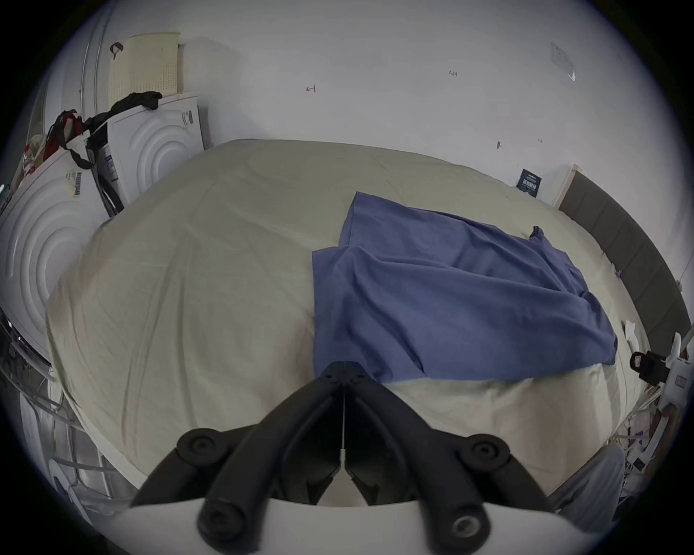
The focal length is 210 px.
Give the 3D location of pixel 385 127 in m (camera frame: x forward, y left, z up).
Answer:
(0.786, -0.178, 0.713)

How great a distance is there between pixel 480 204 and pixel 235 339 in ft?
1.956

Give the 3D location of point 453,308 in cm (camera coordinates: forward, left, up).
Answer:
(19.5, -11.1, -3.1)

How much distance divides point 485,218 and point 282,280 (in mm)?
455

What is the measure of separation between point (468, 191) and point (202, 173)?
0.808 meters

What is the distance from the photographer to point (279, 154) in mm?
577

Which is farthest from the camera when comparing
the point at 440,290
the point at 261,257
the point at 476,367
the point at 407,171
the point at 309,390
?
the point at 407,171

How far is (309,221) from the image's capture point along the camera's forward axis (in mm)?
300

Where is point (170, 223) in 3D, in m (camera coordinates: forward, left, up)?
(0.286, 0.337, 0.104)

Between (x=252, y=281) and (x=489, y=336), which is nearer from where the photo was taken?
(x=489, y=336)

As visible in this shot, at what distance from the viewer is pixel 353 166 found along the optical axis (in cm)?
51.7

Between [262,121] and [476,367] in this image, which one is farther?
[262,121]

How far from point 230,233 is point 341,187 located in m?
0.239

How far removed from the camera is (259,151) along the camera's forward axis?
2.021 feet

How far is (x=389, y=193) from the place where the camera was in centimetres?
40.1

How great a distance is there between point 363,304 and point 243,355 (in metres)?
0.122

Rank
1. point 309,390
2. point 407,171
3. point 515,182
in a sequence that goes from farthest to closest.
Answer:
point 515,182, point 407,171, point 309,390

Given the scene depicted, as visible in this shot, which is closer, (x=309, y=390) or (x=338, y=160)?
(x=309, y=390)

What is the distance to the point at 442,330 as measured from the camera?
0.593 ft

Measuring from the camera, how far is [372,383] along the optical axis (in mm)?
84

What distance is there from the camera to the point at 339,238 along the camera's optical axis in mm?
277

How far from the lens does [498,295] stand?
0.196 meters

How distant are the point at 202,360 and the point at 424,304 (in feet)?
0.732
